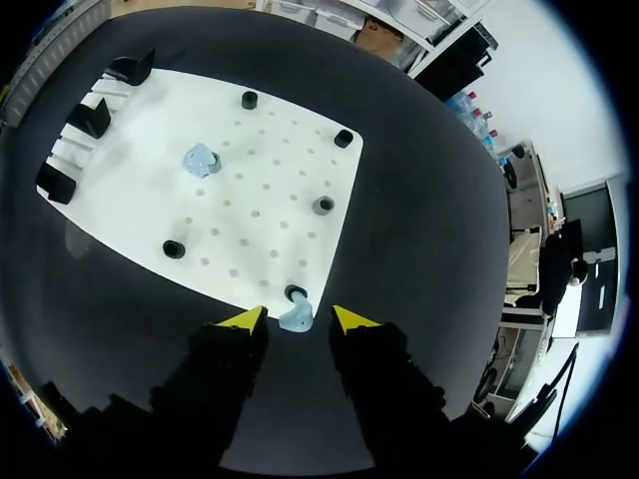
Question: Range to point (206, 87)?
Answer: 0.130 metres

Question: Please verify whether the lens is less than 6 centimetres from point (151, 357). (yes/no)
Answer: no

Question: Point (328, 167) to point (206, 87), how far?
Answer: 0.126 metres

